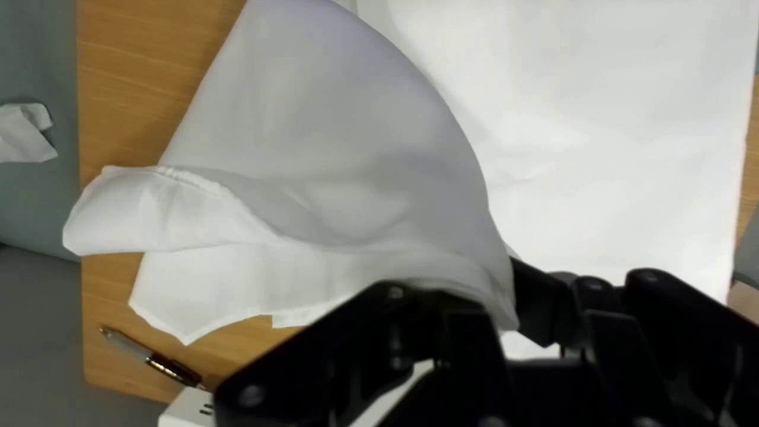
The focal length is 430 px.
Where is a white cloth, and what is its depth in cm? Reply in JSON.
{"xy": [25, 117], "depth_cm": 80.2}
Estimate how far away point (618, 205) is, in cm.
39.8
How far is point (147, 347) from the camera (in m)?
0.539
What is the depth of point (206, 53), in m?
0.414
